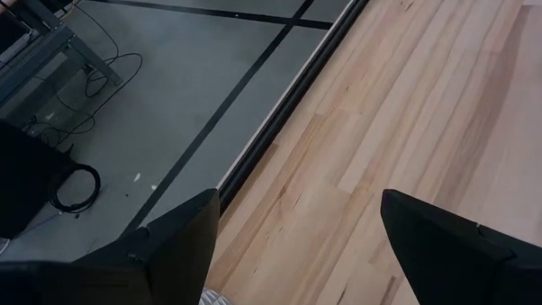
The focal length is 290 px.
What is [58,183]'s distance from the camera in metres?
1.817

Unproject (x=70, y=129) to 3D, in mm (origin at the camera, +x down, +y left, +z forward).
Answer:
(-189, 1613, 2347)

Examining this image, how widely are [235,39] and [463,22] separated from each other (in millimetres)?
1977

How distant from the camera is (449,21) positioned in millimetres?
490

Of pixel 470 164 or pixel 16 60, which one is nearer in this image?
pixel 470 164

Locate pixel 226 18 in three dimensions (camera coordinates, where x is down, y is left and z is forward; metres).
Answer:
(-1.132, 0.375, 2.458)

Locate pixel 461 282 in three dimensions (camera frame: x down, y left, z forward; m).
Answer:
(0.031, -0.045, 0.067)

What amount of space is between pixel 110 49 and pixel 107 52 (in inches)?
1.56

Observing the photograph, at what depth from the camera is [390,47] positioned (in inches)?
19.89

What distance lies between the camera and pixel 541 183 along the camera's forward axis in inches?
12.58

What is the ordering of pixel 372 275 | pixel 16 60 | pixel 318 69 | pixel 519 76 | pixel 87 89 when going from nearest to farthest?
pixel 372 275 < pixel 519 76 < pixel 318 69 < pixel 16 60 < pixel 87 89

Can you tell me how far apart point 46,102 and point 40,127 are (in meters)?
0.227

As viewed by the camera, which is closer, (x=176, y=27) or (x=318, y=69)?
(x=318, y=69)

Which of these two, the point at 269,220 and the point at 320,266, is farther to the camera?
the point at 269,220

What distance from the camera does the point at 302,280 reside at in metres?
0.353

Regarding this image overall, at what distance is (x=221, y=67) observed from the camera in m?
2.119

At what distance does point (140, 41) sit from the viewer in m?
2.756

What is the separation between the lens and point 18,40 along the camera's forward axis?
213.6 centimetres

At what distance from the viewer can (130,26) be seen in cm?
302.9

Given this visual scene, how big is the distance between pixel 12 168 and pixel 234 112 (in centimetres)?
140.2

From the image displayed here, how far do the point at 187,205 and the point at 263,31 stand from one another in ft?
7.487

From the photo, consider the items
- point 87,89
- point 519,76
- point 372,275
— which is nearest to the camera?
point 372,275

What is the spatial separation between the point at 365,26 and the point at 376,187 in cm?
34.0
